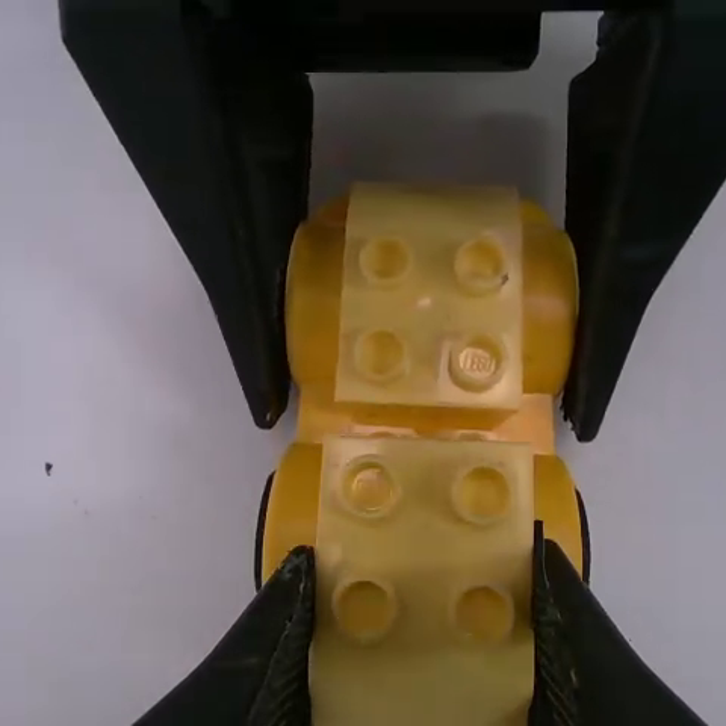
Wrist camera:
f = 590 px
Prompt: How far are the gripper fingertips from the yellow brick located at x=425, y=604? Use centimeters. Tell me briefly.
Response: Something like 2.3 cm.

